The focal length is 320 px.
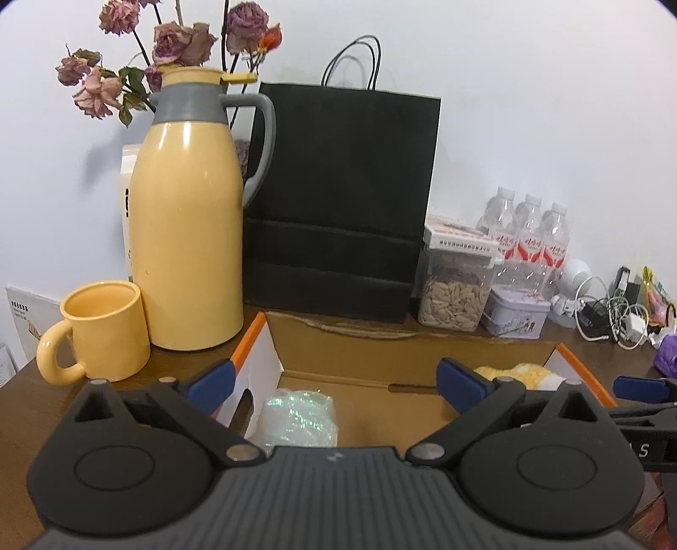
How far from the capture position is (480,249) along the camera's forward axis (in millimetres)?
378

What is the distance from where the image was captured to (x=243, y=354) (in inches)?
9.05

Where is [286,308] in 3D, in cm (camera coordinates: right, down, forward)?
(-7.5, 3.9, 46.4)

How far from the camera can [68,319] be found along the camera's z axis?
21.6 cm

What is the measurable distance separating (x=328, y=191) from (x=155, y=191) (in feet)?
0.74

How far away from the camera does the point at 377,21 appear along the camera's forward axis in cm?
40.0

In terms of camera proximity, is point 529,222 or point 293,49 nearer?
point 293,49

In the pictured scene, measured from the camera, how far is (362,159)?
0.40 m

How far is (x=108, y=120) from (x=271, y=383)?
636mm

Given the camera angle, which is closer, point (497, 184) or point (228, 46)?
point (228, 46)

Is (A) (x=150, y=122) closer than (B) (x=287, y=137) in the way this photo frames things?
No

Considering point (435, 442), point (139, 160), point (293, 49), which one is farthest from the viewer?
point (293, 49)

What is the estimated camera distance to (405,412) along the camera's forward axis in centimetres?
28.1

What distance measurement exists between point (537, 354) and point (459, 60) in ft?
1.58

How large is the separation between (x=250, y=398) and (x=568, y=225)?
25.17 inches

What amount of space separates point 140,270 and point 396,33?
530 millimetres

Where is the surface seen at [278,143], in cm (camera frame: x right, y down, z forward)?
(-7.9, -19.1, 39.8)

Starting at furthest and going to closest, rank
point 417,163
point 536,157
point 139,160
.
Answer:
point 536,157 → point 417,163 → point 139,160

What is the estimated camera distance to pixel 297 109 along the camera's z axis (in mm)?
382

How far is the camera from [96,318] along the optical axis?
0.23m

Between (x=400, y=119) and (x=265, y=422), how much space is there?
1.238 ft

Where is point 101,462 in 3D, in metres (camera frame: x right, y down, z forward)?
(-0.049, 0.037, 0.044)

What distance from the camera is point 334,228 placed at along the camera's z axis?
42.9cm
